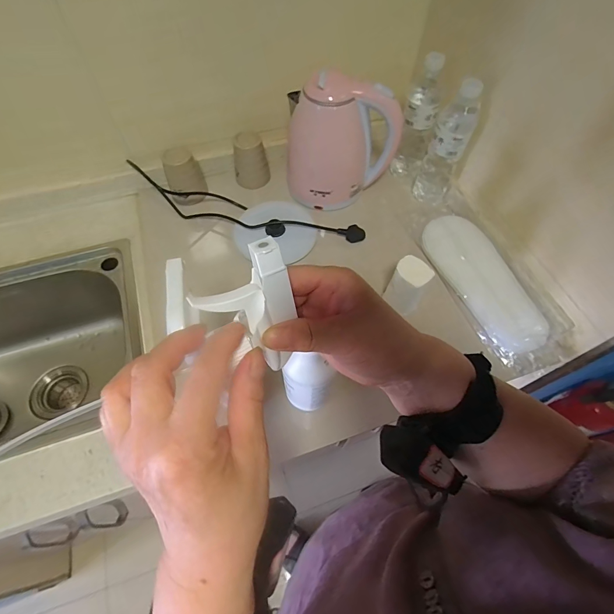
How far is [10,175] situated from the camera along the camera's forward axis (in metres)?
0.711

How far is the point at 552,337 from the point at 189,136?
2.748 feet

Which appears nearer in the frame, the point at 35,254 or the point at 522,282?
the point at 522,282

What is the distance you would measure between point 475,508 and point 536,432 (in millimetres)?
83

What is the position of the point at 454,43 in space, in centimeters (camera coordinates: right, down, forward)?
(25.0, -44.8, 58.4)

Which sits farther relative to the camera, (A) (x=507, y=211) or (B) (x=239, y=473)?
(A) (x=507, y=211)

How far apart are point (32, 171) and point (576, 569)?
1.001 meters

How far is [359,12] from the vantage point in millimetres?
738

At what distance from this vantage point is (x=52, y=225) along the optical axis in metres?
0.711

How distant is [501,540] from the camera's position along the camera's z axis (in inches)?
9.47

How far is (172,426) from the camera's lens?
161 mm

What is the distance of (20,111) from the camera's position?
68.3 centimetres

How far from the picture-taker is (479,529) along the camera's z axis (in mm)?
262

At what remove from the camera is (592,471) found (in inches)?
9.61

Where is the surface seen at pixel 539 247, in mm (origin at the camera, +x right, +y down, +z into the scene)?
(371, -95, 548)

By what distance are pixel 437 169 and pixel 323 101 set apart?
0.245m

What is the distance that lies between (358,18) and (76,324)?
93.8 centimetres

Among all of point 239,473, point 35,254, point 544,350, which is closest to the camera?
point 239,473

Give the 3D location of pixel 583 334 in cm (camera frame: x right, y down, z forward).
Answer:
(42.6, 4.2, 52.8)

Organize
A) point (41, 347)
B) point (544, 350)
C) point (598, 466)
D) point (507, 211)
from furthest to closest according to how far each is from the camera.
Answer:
point (41, 347) → point (507, 211) → point (544, 350) → point (598, 466)

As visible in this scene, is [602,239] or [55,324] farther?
[55,324]

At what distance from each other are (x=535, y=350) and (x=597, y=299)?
0.110m

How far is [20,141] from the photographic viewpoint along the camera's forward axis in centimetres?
70.4
